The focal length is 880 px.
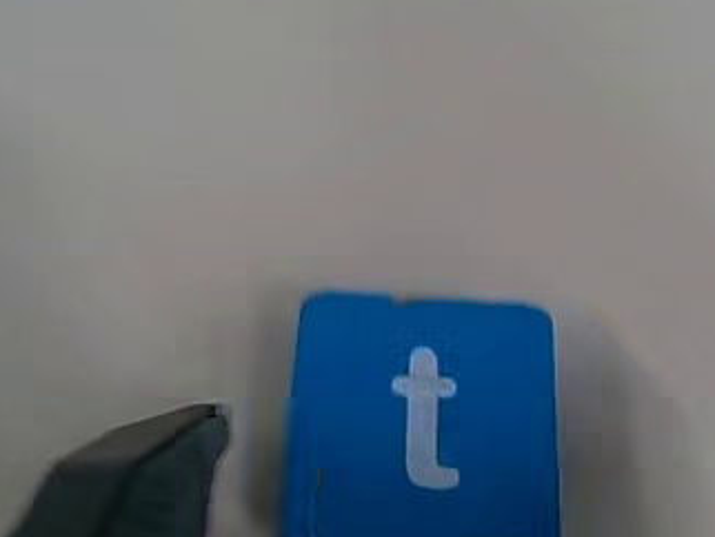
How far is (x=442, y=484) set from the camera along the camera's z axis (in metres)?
0.099

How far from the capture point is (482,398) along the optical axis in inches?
4.12

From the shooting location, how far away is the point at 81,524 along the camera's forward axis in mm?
68

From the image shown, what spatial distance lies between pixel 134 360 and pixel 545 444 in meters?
0.055

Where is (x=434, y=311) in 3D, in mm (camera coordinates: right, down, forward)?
(10, 6, 111)

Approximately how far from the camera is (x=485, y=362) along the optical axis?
0.352ft

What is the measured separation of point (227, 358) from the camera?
12.1 centimetres

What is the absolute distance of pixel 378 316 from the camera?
111 millimetres

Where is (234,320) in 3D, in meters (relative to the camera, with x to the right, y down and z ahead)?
(-0.017, 0.007, 0.124)

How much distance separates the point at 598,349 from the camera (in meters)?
0.122

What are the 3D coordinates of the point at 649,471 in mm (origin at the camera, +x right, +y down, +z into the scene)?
(39, 27, 111)

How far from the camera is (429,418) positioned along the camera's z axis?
10.3cm

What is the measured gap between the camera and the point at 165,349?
120 mm
